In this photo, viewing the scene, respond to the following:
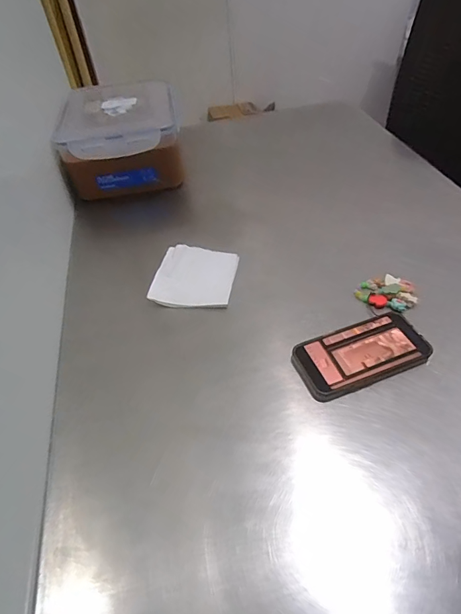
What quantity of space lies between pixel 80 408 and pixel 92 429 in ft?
0.092

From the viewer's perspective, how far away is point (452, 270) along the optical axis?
0.579 meters

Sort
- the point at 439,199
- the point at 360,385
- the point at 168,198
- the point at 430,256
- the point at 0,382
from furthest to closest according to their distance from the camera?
1. the point at 168,198
2. the point at 439,199
3. the point at 430,256
4. the point at 0,382
5. the point at 360,385

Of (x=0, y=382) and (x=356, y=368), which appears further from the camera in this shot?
(x=0, y=382)

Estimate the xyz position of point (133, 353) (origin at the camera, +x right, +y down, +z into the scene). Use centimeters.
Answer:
(-12.4, 6.0, 51.1)

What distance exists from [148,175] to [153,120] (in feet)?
0.312

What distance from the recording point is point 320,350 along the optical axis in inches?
18.28

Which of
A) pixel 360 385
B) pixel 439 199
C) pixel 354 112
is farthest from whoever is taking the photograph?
pixel 354 112

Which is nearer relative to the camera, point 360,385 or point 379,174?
point 360,385

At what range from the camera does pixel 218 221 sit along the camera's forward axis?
70.8 cm

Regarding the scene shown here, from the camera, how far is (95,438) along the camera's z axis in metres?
0.442

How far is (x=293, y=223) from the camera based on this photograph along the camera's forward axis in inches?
25.85

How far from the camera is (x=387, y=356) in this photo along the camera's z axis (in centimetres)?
44.9

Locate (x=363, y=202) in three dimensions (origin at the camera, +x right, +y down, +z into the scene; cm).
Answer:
(22.4, -17.6, 67.4)

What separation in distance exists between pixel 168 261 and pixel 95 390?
8.70 inches

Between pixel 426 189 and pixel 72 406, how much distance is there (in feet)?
2.135

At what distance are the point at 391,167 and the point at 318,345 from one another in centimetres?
44.7

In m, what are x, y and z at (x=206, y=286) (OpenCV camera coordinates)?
(-0.033, -0.029, 0.564)

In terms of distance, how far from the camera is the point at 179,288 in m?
0.558

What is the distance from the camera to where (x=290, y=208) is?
677mm

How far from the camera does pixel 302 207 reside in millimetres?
674

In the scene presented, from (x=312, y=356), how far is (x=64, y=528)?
0.994 ft
